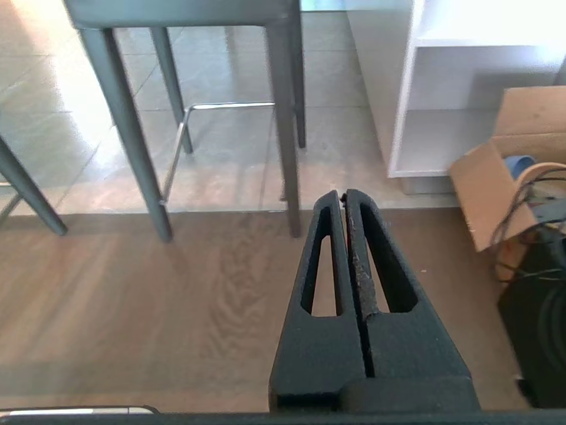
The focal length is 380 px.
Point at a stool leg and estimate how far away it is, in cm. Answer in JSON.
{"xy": [99, 42], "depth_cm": 68.6}
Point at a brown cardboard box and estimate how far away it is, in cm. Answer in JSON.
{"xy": [547, 118], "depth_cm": 91.2}
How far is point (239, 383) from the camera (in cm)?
74.8
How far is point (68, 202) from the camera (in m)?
1.129
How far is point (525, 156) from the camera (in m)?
0.932
